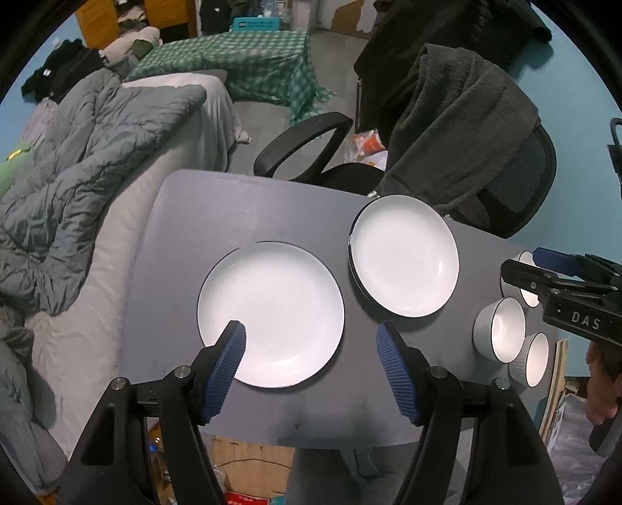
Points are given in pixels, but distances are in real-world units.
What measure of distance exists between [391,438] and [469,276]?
0.285m

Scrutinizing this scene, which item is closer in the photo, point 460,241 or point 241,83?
point 460,241

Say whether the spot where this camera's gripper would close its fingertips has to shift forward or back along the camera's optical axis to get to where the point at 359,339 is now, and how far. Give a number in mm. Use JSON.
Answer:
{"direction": "forward", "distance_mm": 162}

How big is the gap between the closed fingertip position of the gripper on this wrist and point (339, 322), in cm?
14.2

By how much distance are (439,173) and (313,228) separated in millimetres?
379

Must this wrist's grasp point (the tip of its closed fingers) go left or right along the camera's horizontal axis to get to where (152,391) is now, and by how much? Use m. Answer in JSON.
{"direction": "left", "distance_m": 0.057}

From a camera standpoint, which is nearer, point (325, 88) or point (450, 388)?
point (450, 388)

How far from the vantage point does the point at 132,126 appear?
18.77 inches

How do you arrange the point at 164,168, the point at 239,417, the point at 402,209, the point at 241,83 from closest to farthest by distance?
the point at 239,417 < the point at 402,209 < the point at 164,168 < the point at 241,83

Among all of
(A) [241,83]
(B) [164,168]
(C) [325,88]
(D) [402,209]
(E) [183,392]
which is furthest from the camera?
(C) [325,88]

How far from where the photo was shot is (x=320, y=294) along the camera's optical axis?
0.283m

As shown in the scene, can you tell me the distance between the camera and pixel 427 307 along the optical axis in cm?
28.4

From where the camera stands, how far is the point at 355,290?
0.308 metres

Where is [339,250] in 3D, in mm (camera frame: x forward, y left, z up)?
(318, -40, 15)

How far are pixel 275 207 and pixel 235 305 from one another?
14.2 centimetres

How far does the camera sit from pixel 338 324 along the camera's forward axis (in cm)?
26.5

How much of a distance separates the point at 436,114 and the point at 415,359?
530 mm

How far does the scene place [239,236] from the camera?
12.03 inches

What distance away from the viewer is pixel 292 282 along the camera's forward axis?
28.9 centimetres

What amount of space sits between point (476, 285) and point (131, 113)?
1.044 meters

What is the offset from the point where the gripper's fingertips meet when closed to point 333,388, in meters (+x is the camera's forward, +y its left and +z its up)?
(0.142, -0.031, -0.126)

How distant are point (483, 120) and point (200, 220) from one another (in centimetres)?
55.7

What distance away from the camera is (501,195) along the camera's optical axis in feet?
1.315

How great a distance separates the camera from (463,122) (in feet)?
1.166

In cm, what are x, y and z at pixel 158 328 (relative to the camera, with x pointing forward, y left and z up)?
(25.9, 19.7, -8.7)

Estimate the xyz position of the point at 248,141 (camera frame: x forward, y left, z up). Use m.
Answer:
(1.089, 0.315, 0.622)
